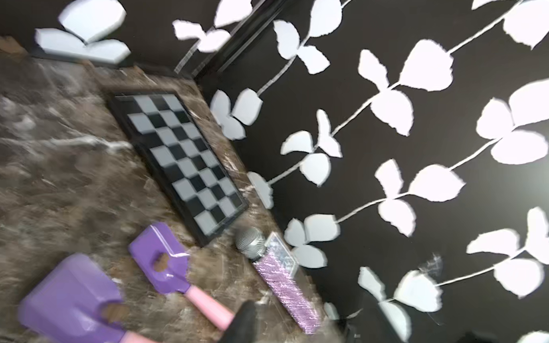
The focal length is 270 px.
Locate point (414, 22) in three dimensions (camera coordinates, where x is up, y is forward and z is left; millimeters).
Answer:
(291, 517, -293)

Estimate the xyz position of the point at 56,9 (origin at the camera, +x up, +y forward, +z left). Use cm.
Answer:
(22.3, 42.1, 31.5)

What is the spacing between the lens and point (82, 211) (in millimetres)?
375

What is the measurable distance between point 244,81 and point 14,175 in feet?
1.601

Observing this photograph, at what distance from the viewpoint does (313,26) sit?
2.002 ft

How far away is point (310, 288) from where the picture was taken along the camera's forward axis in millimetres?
668

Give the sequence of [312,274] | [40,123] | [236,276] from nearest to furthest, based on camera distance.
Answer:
[40,123]
[236,276]
[312,274]

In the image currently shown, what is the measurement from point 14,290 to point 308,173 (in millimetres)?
526

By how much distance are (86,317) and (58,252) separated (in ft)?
0.248

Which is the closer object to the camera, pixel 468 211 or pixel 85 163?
pixel 85 163

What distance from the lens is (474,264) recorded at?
1.819 ft

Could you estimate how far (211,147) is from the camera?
0.585 metres

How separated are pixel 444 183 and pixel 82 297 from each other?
630 mm

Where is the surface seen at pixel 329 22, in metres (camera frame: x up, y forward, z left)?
(0.322, 0.592, -0.129)

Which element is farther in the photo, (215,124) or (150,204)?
(215,124)

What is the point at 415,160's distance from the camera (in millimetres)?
569

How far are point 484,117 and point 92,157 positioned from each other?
0.693 m

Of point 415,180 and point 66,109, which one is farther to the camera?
point 415,180

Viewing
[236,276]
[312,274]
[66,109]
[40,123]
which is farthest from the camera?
[312,274]

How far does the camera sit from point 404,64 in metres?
0.541

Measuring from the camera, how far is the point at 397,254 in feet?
2.053

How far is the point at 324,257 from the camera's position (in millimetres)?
711

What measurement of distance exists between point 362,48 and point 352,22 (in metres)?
0.060
